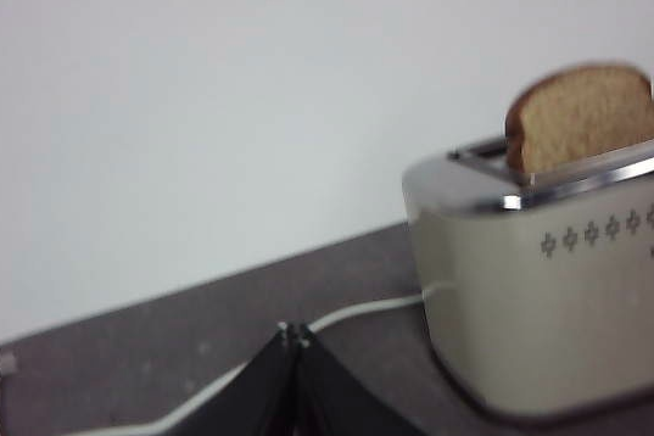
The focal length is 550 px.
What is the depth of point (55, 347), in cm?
70.1
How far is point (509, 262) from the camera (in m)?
0.337
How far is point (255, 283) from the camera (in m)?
0.744
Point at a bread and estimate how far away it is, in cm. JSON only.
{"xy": [586, 110], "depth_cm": 36.6}
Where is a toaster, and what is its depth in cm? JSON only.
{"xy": [546, 268], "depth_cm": 33.5}
